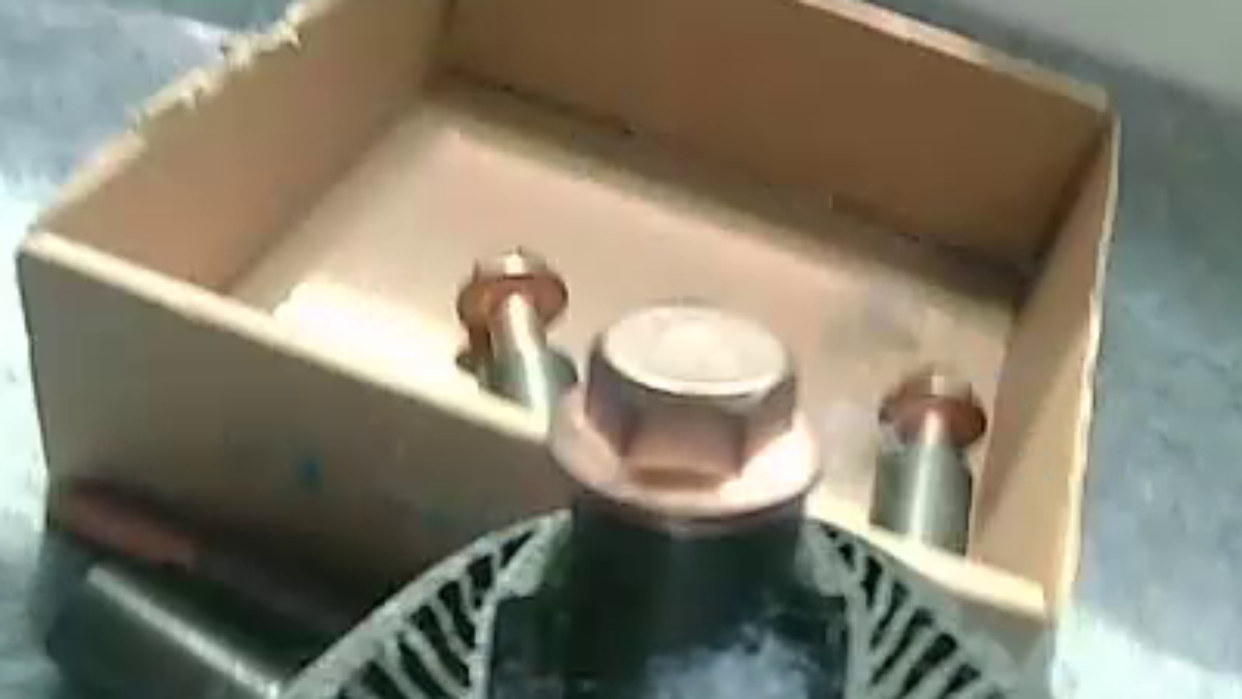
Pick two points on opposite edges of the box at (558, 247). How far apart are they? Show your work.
True size ~ 17.1 cm
Endpoints: (60, 196), (1098, 303)
Size in pixels = sqrt((1098 - 60)**2 + (303 - 196)**2) = 1044 px
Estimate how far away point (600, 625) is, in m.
0.108
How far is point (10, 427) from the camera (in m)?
0.231
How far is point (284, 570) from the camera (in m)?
0.213
